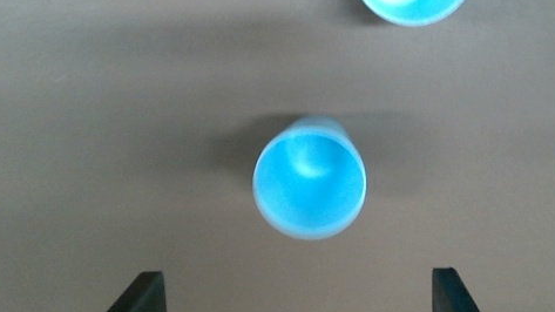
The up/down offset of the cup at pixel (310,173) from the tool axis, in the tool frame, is 2.2 cm down.
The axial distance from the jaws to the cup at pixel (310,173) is 23.1 cm.
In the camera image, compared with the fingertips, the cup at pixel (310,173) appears higher.
